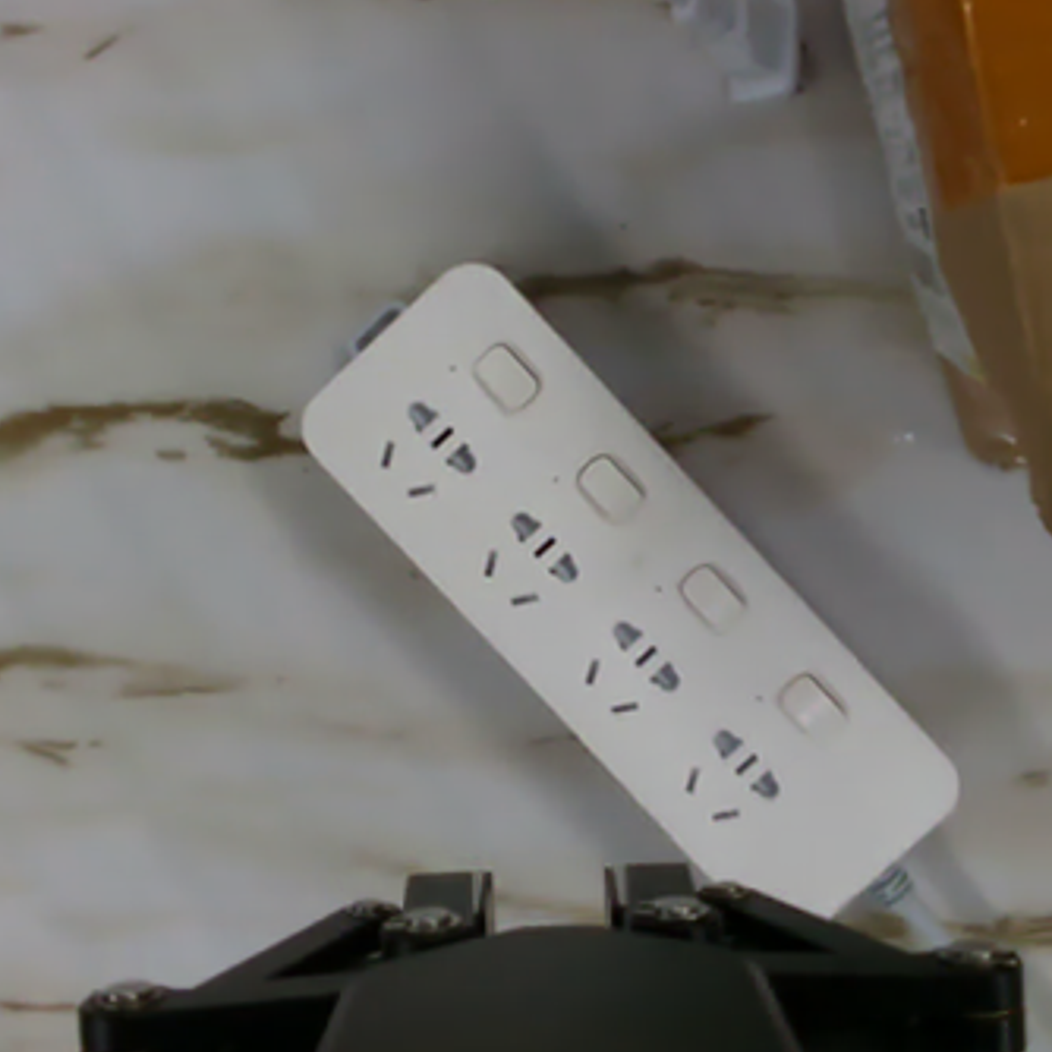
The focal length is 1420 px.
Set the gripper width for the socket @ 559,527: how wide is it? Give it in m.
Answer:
approximately 0.071 m
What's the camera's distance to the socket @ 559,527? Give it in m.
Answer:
approximately 0.398 m
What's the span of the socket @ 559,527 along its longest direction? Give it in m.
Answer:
approximately 0.209 m
